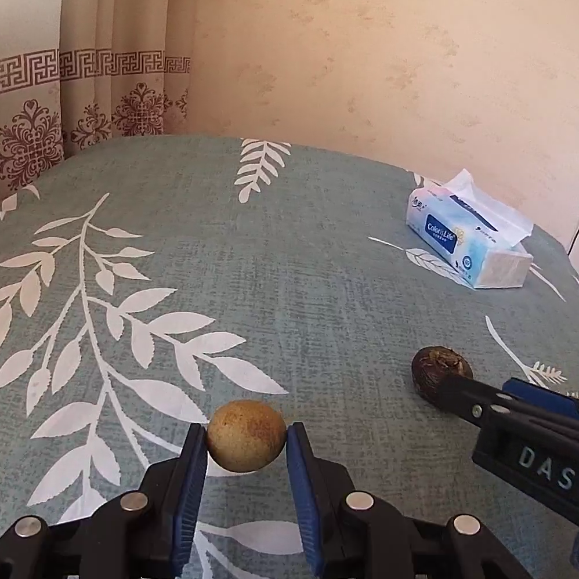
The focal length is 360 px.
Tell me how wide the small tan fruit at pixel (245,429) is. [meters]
Measured across, the small tan fruit at pixel (245,429) comes to 0.03 m.

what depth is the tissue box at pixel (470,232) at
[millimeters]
The tissue box at pixel (470,232) has a depth from the camera of 268 mm.

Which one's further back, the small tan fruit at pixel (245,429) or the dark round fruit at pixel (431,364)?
Between the small tan fruit at pixel (245,429) and the dark round fruit at pixel (431,364), the object deeper in the scene is the dark round fruit.

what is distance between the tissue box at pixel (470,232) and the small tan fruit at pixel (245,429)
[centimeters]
The segment joining the tissue box at pixel (470,232) and the small tan fruit at pixel (245,429) has a length of 29 cm.

